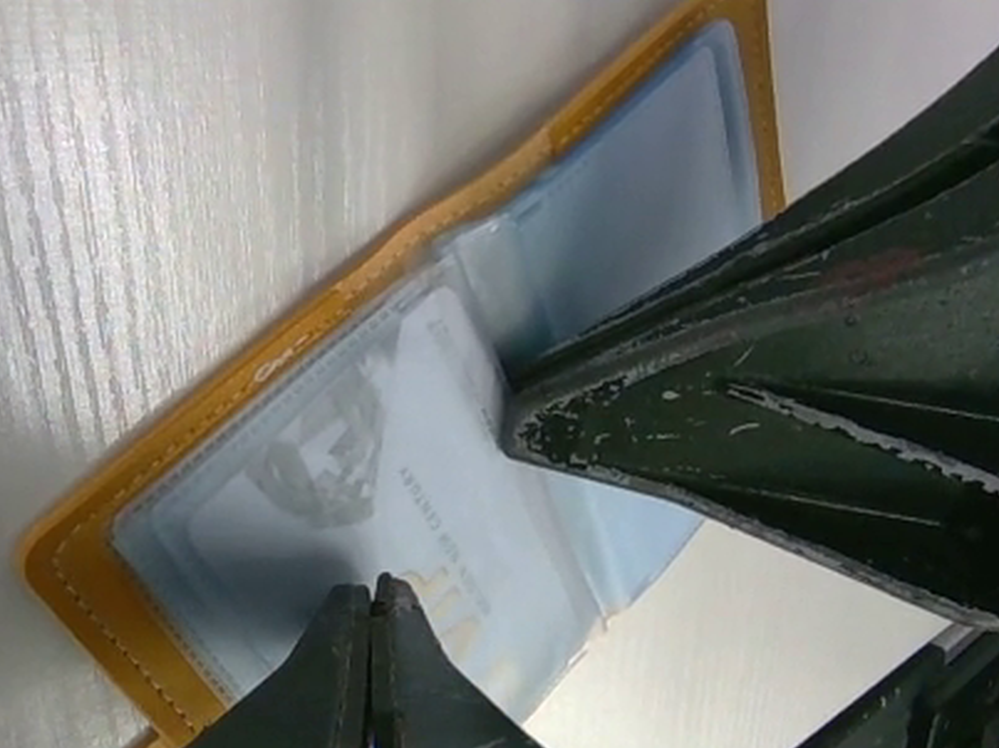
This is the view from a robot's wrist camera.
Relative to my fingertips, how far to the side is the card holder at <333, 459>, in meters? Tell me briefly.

0.006 m to the left.

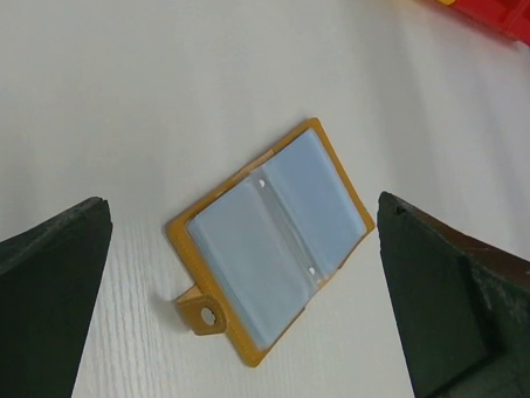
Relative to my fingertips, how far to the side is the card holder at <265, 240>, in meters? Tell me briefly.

0.015 m to the right.

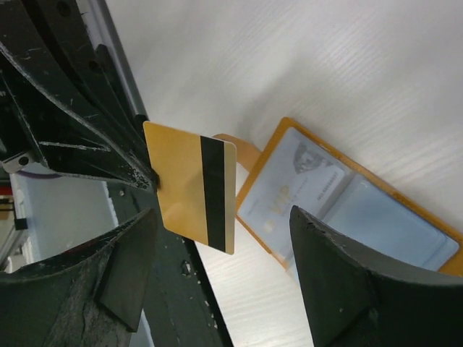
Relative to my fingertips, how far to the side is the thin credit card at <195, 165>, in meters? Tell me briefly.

0.015 m to the left.

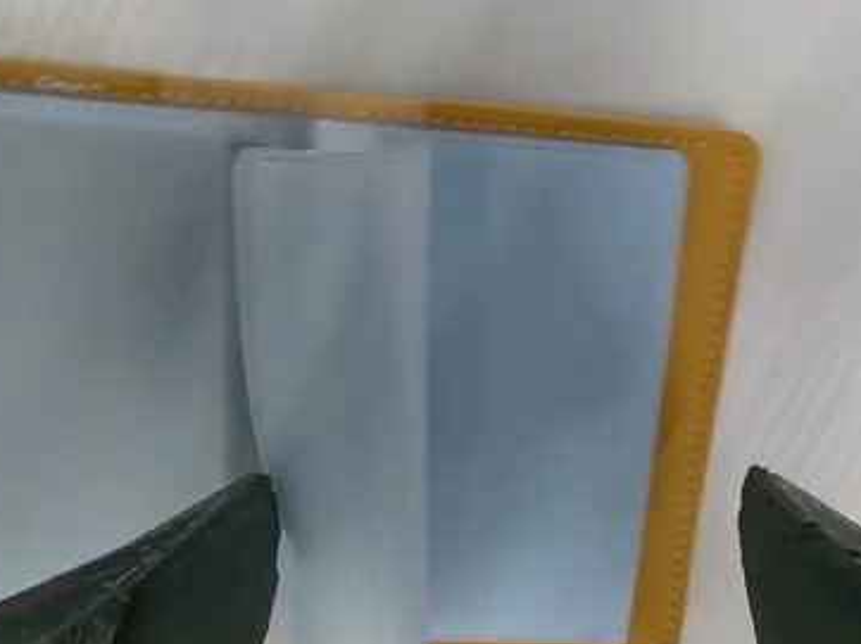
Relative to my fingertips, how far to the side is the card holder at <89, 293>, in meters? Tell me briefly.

0.068 m to the left.

